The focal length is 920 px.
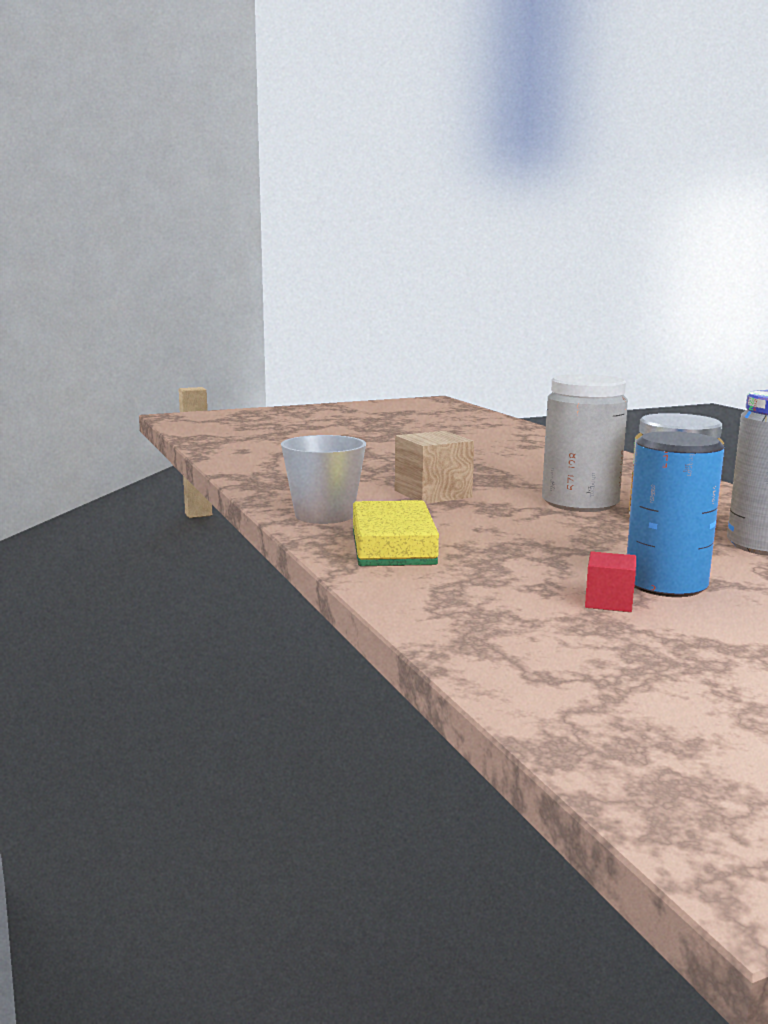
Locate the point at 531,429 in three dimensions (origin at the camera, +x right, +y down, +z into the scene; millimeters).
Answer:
(224, -125, 1398)

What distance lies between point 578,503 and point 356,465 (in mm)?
237

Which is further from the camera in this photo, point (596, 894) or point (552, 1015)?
point (596, 894)

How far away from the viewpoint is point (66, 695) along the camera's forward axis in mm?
2304

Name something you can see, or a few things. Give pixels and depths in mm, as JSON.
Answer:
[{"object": "cube", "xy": [434, 466], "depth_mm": 982}, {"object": "can", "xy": [674, 511], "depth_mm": 706}]

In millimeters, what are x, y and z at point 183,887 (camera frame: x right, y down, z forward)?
(-352, 660, 1619)

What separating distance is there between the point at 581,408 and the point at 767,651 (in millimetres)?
364

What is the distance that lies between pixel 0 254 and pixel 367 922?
9.202ft

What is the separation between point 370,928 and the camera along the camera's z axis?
60.05 inches

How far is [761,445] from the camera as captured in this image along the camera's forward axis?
80.6cm

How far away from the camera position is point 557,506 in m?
0.97

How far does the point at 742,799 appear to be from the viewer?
18.17 inches

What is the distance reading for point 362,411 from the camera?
1.54 metres

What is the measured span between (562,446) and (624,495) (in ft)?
0.41

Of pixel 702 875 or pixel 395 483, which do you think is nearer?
pixel 702 875

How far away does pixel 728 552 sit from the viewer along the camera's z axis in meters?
0.84

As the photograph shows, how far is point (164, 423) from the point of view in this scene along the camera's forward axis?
4.664 feet

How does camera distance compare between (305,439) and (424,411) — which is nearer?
(305,439)
